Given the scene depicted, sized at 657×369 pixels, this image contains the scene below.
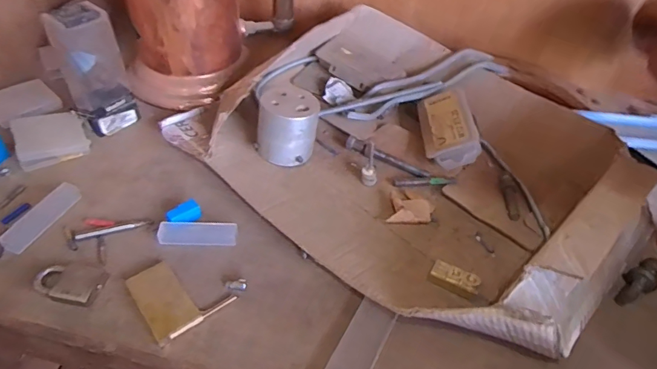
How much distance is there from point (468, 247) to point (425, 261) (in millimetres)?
37

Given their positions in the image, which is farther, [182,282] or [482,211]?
[482,211]

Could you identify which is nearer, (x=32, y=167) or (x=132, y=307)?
(x=132, y=307)

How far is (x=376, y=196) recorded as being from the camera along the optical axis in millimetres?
358

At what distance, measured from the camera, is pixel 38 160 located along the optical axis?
358 mm

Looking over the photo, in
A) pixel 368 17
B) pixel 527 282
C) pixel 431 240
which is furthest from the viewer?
pixel 368 17

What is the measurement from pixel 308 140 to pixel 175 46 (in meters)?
0.177

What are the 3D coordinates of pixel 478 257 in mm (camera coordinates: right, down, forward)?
(110, 54, 320)

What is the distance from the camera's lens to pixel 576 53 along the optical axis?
0.496 metres

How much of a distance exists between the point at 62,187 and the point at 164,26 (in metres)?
0.177

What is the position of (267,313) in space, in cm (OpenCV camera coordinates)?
(-3.9, 8.4, 28.1)

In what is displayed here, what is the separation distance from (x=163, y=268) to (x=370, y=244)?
0.477ft

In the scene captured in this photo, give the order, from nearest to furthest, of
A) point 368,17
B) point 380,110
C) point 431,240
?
point 431,240 → point 380,110 → point 368,17

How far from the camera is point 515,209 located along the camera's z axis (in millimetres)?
347

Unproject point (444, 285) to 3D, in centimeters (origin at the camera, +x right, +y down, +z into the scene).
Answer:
(7.9, 6.8, 29.4)

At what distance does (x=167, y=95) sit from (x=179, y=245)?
0.190 metres

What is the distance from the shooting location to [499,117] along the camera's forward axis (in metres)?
0.438

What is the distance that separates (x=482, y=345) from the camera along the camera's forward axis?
276mm

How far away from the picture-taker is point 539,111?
0.421 metres

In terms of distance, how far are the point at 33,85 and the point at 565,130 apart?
0.509 m

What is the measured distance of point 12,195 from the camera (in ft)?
1.115

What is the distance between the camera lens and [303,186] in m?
0.355
